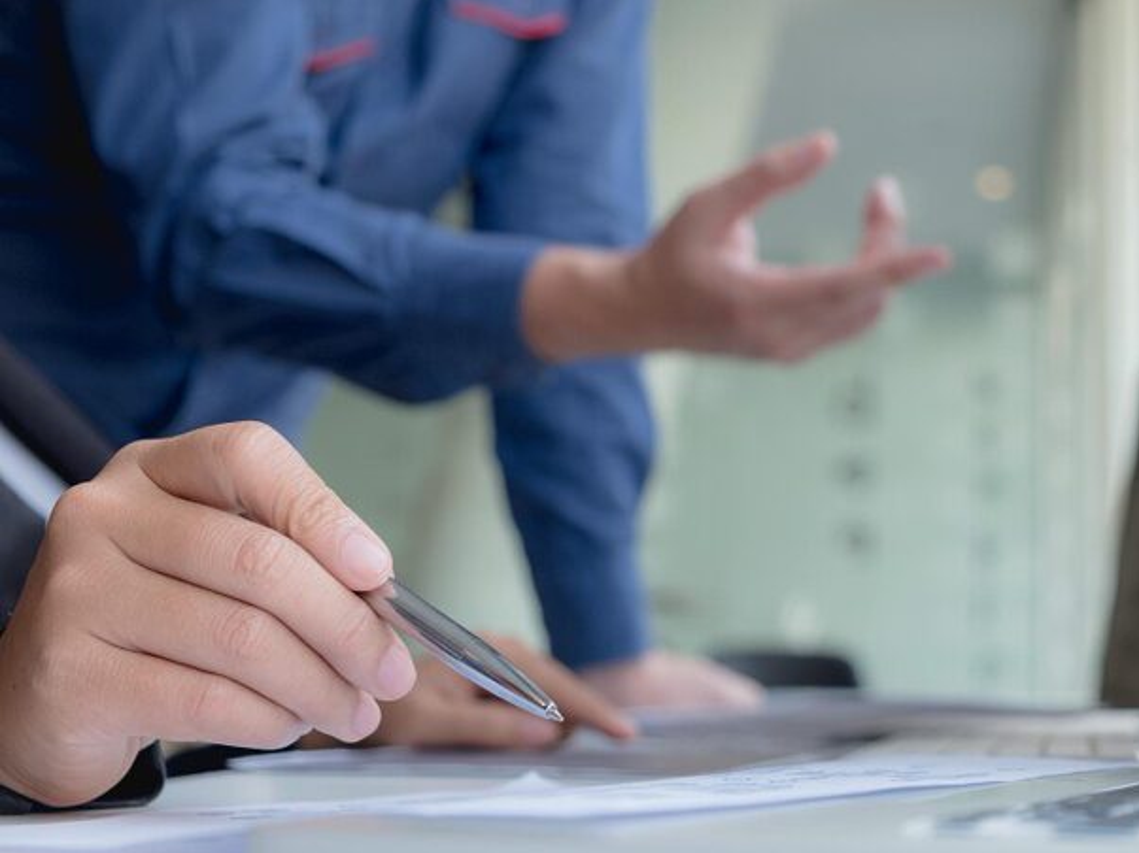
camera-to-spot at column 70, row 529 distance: 23.6 inches.
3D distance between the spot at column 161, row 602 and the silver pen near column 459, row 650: 3.3 inches.
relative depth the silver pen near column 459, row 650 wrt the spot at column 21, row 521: -4.5 inches.
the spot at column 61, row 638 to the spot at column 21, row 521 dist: 3.6 inches.
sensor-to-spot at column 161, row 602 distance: 23.2 inches.
